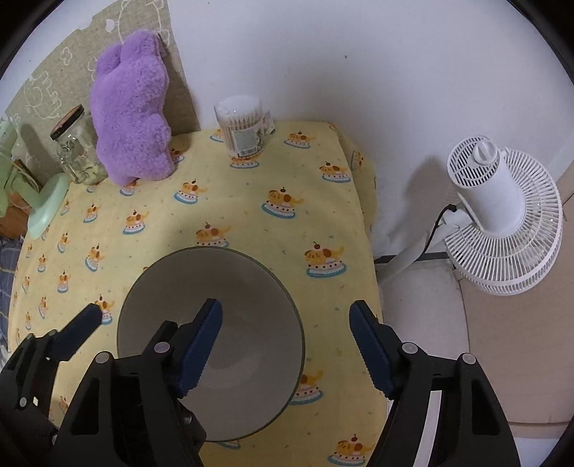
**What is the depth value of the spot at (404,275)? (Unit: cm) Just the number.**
94.0

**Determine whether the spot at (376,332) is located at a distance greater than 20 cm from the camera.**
no

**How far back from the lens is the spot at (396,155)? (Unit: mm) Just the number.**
375

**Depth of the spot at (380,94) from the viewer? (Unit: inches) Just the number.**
10.3

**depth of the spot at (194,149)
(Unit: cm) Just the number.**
28.3

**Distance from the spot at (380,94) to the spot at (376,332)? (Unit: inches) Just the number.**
13.6

